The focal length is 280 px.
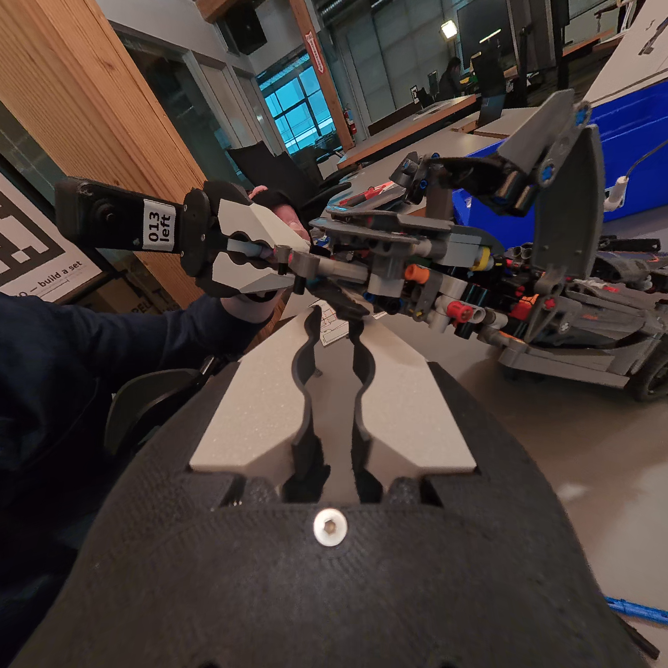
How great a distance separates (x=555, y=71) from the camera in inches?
148.13

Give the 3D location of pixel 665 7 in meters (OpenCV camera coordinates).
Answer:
(0.225, -0.222, 0.191)

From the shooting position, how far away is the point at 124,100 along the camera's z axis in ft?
1.668

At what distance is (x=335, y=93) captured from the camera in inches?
158.89

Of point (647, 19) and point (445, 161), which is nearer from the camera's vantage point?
point (445, 161)

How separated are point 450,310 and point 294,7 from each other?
536.3 cm

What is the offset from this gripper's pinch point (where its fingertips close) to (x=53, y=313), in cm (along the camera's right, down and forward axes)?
(-34.4, -1.0, 19.0)

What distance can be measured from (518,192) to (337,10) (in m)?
7.198

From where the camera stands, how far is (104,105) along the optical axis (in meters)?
0.476

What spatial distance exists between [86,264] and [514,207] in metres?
0.841

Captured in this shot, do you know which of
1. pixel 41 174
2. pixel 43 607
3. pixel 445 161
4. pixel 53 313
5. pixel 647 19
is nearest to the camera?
pixel 445 161

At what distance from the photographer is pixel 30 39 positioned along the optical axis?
1.399 ft

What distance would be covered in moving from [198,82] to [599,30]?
233.82 inches

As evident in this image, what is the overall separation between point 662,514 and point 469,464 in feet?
0.604

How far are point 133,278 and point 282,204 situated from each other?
10.753 feet

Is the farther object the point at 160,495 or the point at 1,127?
the point at 1,127

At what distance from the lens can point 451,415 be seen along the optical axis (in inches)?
2.97

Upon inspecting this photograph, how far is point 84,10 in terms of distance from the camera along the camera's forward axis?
1.584ft

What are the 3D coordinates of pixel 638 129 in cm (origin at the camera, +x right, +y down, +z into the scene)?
(31.5, -21.1, 29.0)

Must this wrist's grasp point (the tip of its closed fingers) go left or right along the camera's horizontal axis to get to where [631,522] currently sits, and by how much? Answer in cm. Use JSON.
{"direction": "right", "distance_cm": 16.3}

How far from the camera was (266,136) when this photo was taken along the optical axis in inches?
196.65

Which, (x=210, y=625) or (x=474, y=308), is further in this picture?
(x=474, y=308)

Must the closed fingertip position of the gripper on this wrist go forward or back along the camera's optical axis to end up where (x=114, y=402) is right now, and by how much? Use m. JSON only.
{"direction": "forward", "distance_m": 0.178}

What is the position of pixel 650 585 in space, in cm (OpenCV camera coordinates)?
(15.4, 12.2, 13.6)

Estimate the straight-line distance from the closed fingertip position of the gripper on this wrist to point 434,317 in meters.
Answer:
0.052

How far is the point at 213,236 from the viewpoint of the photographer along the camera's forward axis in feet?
0.758

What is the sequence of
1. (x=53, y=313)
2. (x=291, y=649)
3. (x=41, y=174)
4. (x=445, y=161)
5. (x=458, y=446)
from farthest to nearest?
(x=41, y=174)
(x=53, y=313)
(x=445, y=161)
(x=458, y=446)
(x=291, y=649)
